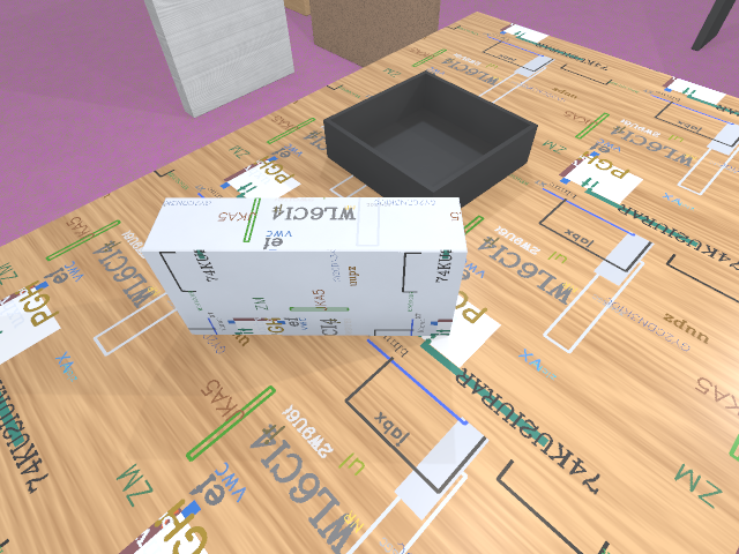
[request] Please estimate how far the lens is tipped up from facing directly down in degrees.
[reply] Approx. 39 degrees
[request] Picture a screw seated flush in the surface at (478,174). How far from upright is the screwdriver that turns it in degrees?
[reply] Approx. 90 degrees
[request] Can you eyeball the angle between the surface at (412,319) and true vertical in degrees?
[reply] Approx. 0 degrees
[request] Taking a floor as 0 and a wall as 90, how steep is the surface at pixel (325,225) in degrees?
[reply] Approx. 0 degrees
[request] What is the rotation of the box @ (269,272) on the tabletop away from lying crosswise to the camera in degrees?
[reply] Approx. 1 degree
